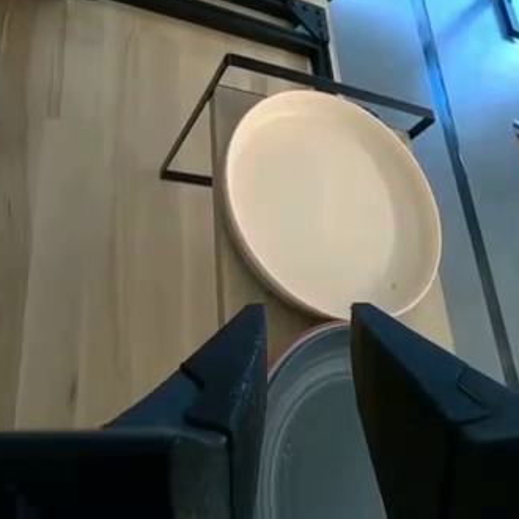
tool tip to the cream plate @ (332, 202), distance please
30.3 cm.
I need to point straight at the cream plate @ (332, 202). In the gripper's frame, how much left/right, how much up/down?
Right by 4.3 cm; down by 6.1 cm.
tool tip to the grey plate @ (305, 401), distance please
20.0 cm.
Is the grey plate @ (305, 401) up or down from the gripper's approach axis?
Down.
